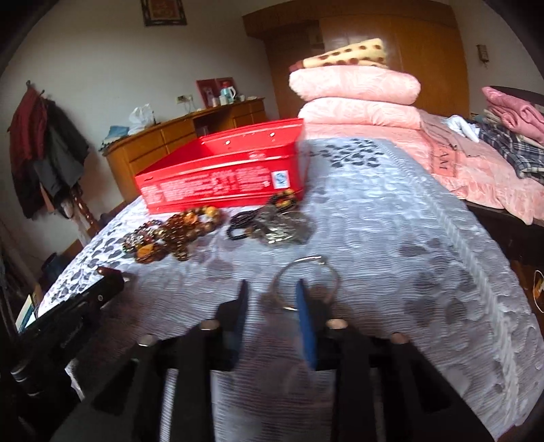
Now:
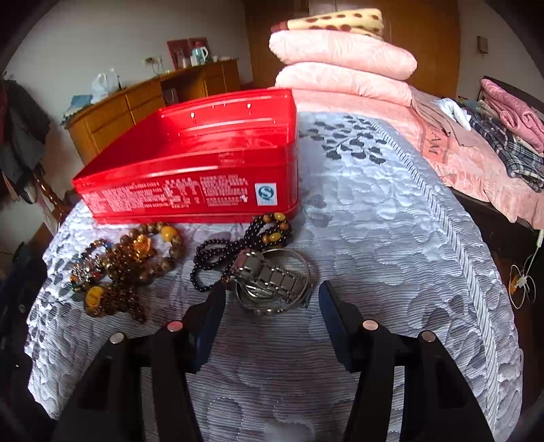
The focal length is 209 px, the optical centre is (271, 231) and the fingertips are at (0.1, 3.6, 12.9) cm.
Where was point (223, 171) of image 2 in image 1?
[252, 164]
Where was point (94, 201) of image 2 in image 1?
[151, 193]
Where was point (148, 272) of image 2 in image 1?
[194, 231]
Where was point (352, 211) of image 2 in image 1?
[345, 194]
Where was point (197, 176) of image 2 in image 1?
[235, 169]
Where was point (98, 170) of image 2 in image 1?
[159, 168]
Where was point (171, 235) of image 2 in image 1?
[213, 210]
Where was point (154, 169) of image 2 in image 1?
[206, 164]
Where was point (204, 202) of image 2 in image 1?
[238, 188]
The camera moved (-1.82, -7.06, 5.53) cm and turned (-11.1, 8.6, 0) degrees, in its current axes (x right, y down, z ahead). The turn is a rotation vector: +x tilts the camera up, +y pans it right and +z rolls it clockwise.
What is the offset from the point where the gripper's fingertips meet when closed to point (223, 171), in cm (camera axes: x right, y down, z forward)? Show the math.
Same point in image 1: (252, 164)
Lens distortion: small
Corrected for the turn = (252, 164) rotated by (11.1, -8.6, 0) degrees = (216, 113)
Shift in y = 113 - 171 = -58 px
Pixels from centre = 113 - 231 = -118 px
Depth = (focal length · move down - pixels from centre · move ahead) / shift = (209 · (-7.06) - (-118) · 5.53) / (-58) = (-1475.54 - (-652.54)) / (-58) = -823 / (-58) = 14.2 cm
Right of the camera ≈ -3.5 cm
Down from the camera ≈ -4.4 cm
From the fingertips = (right, down, depth) - fingertips = (-3.5, -4.4, 14.2) - (0.1, 3.6, 12.9) = (-3.6, -8.0, 1.3) cm
Between the fingers? no
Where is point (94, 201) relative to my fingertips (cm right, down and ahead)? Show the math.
Same point in image 1: (151, 193)
Lens distortion: large, but it has little effect on this depth
Corrected for the turn = (151, 193) rotated by (11.1, -8.6, 0) degrees = (95, 142)
Shift in y = 142 - 201 = -59 px
Pixels from centre = 142 - 231 = -89 px
Depth = (focal length · move down - pixels from centre · move ahead) / shift = (209 · (-7.06) - (-89) · 5.53) / (-59) = (-1475.54 - (-492.17)) / (-59) = -983.37 / (-59) = 16.7 cm
Right of the camera ≈ -19.7 cm
Down from the camera ≈ -3.4 cm
From the fingertips = (right, down, depth) - fingertips = (-19.7, -3.4, 16.7) - (0.1, 3.6, 12.9) = (-19.8, -7.0, 3.8) cm
Between the fingers? no
